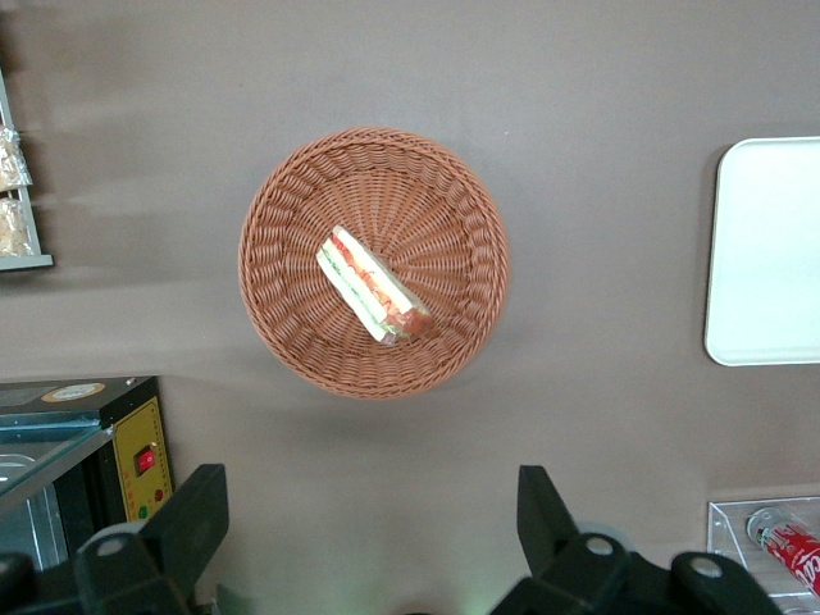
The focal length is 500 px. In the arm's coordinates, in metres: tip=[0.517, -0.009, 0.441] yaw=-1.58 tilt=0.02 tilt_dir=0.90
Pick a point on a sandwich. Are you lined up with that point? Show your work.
Sandwich: pixel (373, 286)
Spot straight below the gripper: (404, 318)
Error right in the picture ~ -0.031 m
Error up in the picture ~ 0.029 m
Picture right, in the arm's axes = (cos(yaw), sin(yaw)) = (cos(-1.58), sin(-1.58)) = (-0.009, -1.000)
Picture up, in the arm's axes = (-sin(yaw), cos(yaw)) = (1.000, -0.009)
Move = error right * picture right + error up * picture up = -0.031 * (-0.009, -1.000) + 0.029 * (1.000, -0.009) = (0.029, 0.031) m
Target = tip + move = (0.517, -0.009) + (0.029, 0.031) = (0.546, 0.022) m
Distance to move = sqrt(0.029**2 + 0.031**2) = 0.042 m
Lined up (within 0.02 m)? 0.042 >= 0.02, so no
